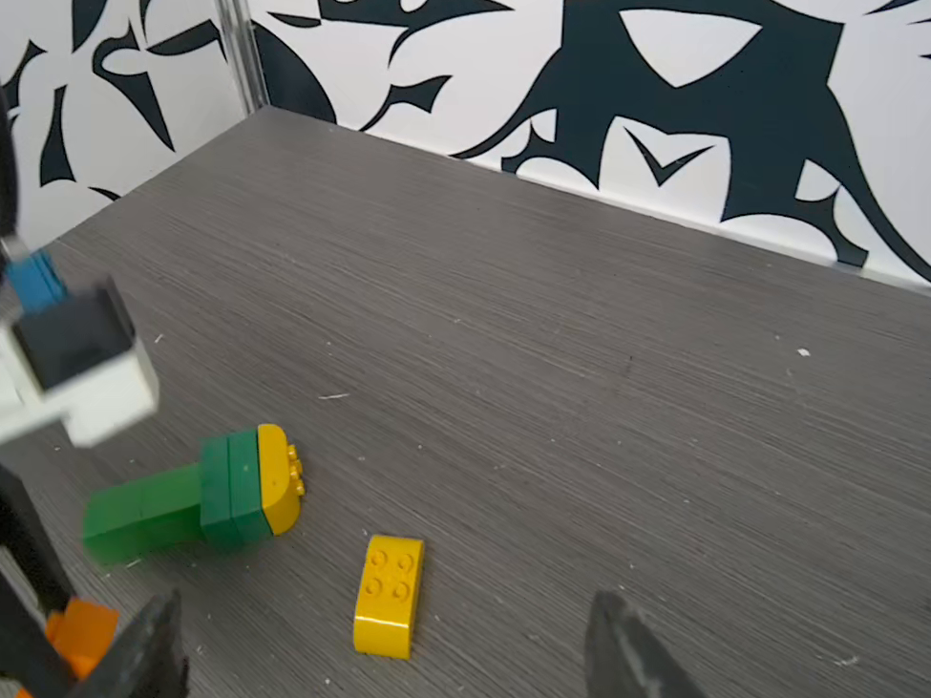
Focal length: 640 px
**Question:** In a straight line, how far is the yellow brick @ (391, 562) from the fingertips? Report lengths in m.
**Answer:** The straight-line distance between the gripper tips and the yellow brick @ (391, 562) is 0.299 meters.

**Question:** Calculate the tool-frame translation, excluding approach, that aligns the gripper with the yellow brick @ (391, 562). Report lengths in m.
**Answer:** The in-plane displacement from the gripper axis to the yellow brick @ (391, 562) amounts to 0.004 meters left and 0.226 meters down.

